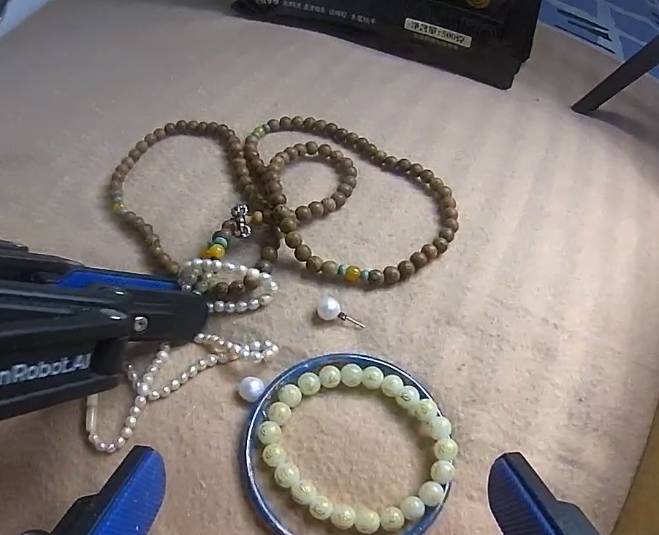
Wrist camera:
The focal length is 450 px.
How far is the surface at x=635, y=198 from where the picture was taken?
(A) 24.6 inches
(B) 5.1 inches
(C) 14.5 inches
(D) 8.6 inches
D

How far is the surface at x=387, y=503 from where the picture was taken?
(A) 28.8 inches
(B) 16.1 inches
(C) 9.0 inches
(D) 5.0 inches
D

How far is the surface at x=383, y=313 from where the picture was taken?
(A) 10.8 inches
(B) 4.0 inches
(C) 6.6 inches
C

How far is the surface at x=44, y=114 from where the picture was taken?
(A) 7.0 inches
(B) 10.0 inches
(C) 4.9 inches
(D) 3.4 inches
B

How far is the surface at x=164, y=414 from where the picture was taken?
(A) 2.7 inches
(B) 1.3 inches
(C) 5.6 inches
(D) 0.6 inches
C

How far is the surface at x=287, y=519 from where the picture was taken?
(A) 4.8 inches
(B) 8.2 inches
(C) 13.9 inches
A

